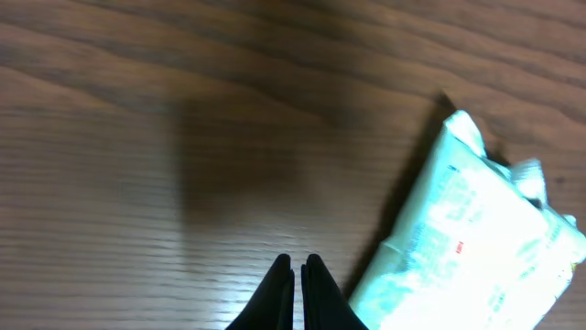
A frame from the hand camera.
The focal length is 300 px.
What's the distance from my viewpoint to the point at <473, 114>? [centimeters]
That's 14.2 centimeters.
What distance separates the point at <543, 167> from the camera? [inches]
About 5.9 inches.
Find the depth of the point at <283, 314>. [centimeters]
It's 6.8 centimeters away.
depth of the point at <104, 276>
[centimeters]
Approximately 12.1 centimeters.
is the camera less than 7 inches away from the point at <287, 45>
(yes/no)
yes
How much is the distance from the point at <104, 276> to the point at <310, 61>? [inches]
4.9 inches
